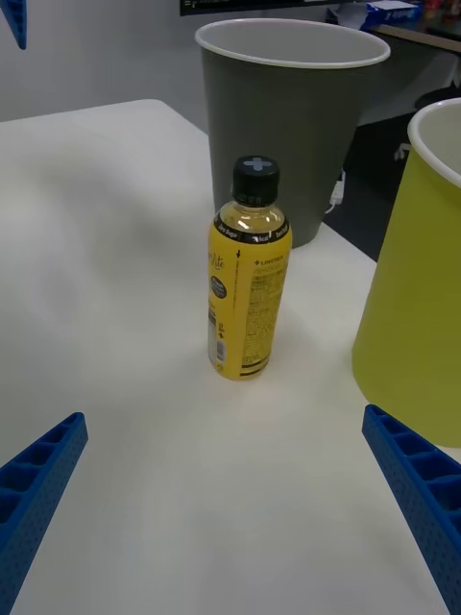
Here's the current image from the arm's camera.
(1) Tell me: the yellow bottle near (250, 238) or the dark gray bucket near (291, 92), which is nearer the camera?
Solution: I'd say the yellow bottle.
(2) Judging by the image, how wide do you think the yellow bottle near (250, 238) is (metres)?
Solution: Looks like 0.058 meters.
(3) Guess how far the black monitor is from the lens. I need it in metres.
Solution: Approximately 1.304 meters.
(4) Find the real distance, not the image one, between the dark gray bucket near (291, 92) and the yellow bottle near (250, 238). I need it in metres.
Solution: About 0.192 meters.
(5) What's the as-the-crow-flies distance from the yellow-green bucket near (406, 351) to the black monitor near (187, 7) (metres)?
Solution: approx 1.514 meters
